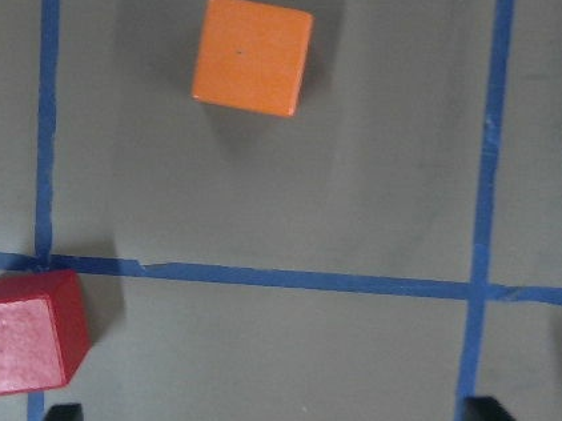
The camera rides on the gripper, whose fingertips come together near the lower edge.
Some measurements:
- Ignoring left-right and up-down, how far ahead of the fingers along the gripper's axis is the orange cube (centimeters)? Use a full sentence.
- The forward offset of the orange cube from the gripper's fingertips along the gripper's axis is 14 centimeters.
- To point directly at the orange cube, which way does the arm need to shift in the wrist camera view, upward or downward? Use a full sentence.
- To point right at the orange cube, the image-frame shift for the gripper is up.
